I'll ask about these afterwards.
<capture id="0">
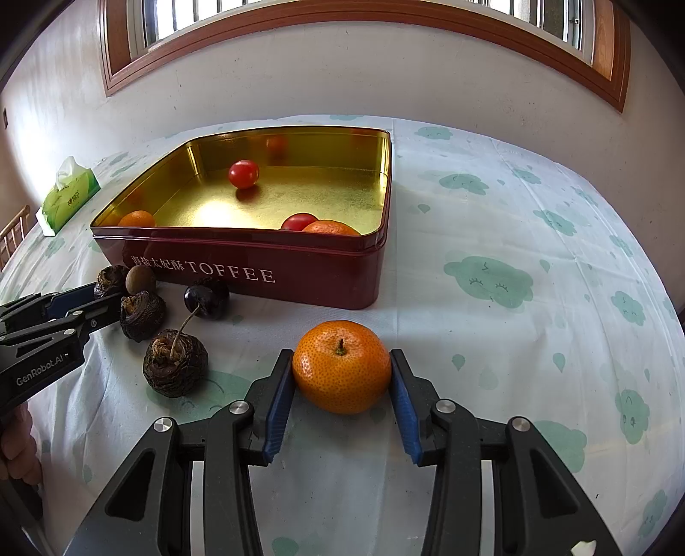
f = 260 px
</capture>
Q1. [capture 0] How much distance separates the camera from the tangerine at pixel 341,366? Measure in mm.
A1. 95 mm, roughly.

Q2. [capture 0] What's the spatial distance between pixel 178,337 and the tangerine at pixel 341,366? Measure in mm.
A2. My estimate is 85 mm.

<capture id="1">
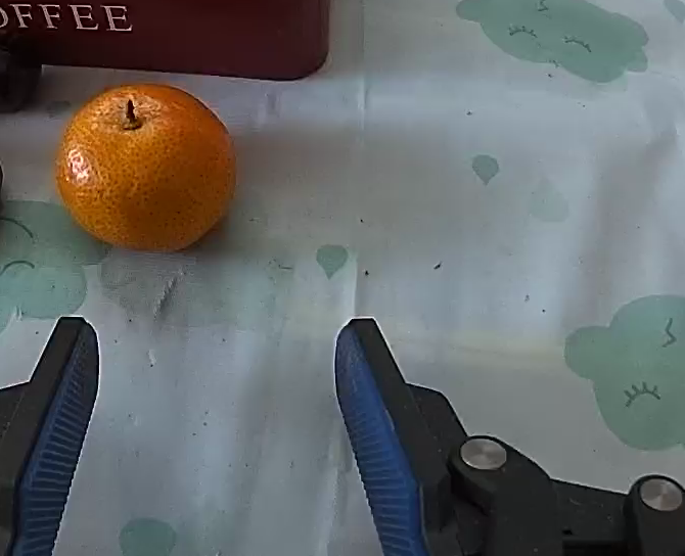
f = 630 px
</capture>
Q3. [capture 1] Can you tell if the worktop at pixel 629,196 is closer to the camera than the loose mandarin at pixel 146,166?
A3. nope

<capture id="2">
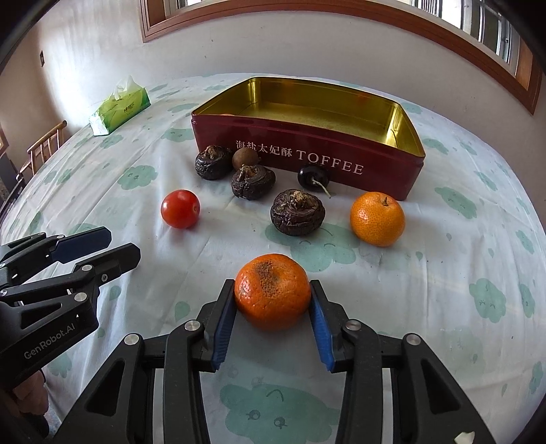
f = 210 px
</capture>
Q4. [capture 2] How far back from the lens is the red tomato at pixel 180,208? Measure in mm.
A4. Close to 143 mm.

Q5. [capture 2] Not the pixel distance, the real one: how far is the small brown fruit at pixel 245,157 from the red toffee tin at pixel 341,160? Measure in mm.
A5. My estimate is 85 mm.

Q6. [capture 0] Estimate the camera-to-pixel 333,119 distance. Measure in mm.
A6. Around 391 mm.

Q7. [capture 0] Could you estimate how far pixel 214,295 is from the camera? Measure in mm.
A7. The depth is 134 mm.

